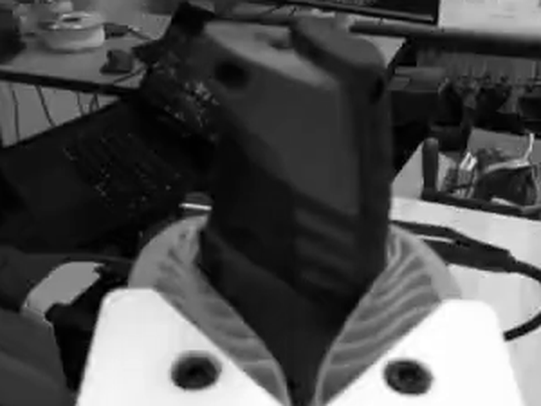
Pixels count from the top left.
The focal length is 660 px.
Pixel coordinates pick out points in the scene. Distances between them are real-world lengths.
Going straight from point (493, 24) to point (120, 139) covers 1.5 m.
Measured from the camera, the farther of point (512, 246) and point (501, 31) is point (501, 31).
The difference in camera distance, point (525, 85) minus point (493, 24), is 0.9 m.
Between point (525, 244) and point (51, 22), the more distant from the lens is point (51, 22).
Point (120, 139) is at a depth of 1.1 m.
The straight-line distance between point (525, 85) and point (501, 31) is 1.0 m.
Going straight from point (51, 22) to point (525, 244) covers 1.5 m.
